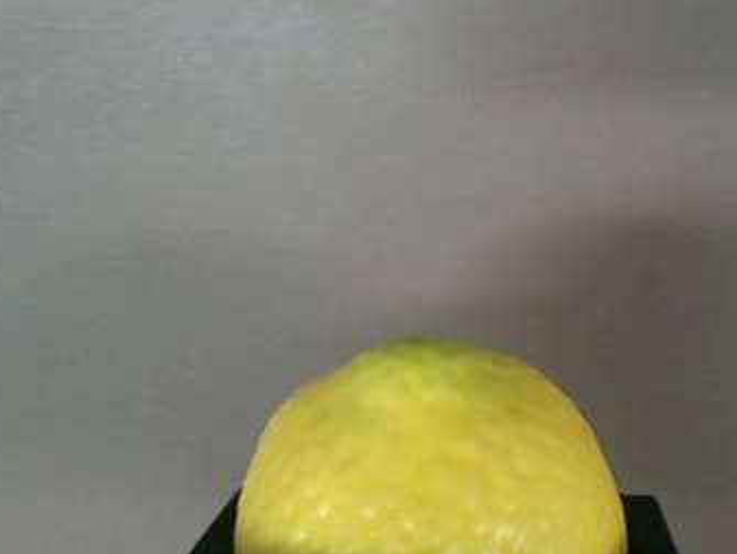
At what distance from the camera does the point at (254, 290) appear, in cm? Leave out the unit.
25.5
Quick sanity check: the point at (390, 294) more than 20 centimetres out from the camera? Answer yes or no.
yes
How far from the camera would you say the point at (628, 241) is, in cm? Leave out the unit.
23.4
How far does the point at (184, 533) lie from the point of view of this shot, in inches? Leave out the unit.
11.0
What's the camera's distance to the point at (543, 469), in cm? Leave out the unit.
11.7
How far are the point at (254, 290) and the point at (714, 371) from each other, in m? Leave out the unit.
0.137
